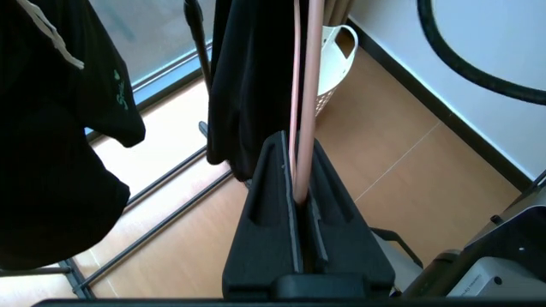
depth from camera for pixel (117, 35)
[mm] Digits only. Answer: 1132
pixel (538, 262) further from lens than pixel (159, 95) Answer: No.
Find out if pixel (183, 195) is farther than 800mm from the camera Answer: Yes.
From the camera, how far is pixel (118, 283)? [mm] Digits only. Answer: 1073
What depth would a depth sensor at the camera report for pixel (387, 243)? [mm] Digits only. Answer: 962
Tell me how far into the scene pixel (427, 202) sits, measured from the camera. [mm] Digits only. Answer: 1276
What is the true 3D distance from pixel (183, 195) to pixel (117, 35)? [mm] Digits only. Answer: 720
